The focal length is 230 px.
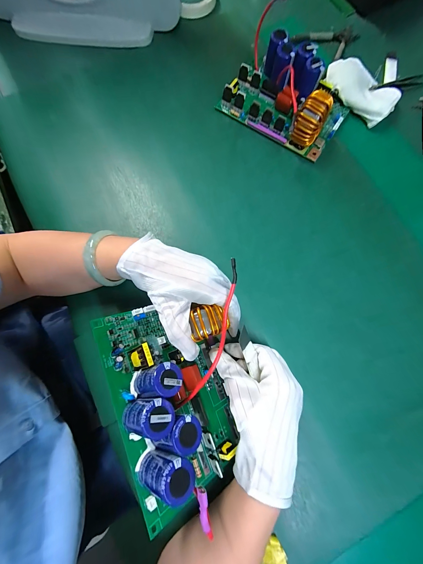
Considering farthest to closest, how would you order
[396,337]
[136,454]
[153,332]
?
[396,337]
[153,332]
[136,454]

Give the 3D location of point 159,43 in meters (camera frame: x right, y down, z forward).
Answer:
(-0.097, -0.445, 0.421)

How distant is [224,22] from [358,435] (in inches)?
28.81

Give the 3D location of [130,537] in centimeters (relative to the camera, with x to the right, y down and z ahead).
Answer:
(-24.3, 76.3, 67.6)

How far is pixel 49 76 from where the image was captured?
394 mm

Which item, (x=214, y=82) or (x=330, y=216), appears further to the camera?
(x=214, y=82)

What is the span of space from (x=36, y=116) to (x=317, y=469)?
67.4cm

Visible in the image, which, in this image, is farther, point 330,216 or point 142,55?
point 142,55

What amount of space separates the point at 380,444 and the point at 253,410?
0.198 metres

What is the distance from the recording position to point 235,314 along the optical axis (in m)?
0.263

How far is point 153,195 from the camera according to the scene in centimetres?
36.1

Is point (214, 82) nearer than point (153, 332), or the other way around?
point (153, 332)

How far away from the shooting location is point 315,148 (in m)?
0.371

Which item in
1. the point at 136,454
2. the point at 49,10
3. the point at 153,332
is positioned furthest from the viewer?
the point at 49,10

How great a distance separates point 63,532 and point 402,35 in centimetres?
90.8

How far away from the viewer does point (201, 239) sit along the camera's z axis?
34.5 centimetres

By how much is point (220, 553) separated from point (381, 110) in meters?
0.616

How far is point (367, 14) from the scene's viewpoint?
1.450 feet

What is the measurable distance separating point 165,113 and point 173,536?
0.589 meters

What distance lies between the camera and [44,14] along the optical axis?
395mm

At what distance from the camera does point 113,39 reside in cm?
41.0

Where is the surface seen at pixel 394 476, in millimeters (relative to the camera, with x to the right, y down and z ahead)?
(221, 235, 274)

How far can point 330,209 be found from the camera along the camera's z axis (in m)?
0.353
